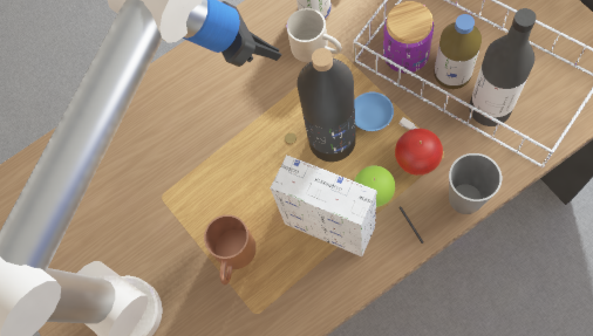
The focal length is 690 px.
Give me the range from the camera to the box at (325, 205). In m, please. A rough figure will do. ~1.03 m
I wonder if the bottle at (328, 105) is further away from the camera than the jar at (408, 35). Nope
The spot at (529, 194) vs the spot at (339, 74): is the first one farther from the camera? Yep
